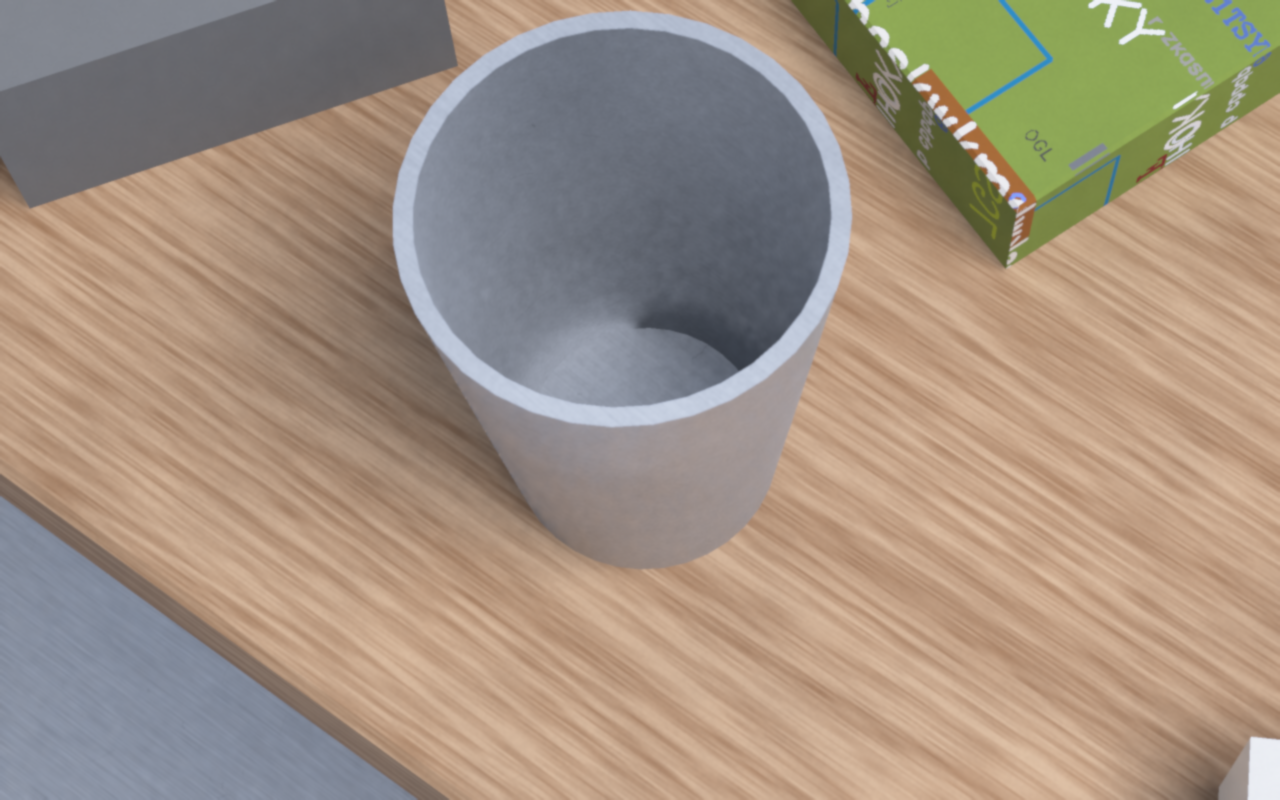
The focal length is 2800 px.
The Euclidean distance from the point at (599, 395) to the cup at (627, 271) measures 2.6 centimetres.
The Euclidean distance from the point at (802, 682) to the point at (594, 99) measures 11.2 centimetres.
The Euclidean distance from the point at (605, 208) to the point at (725, 494) measures 5.3 centimetres.
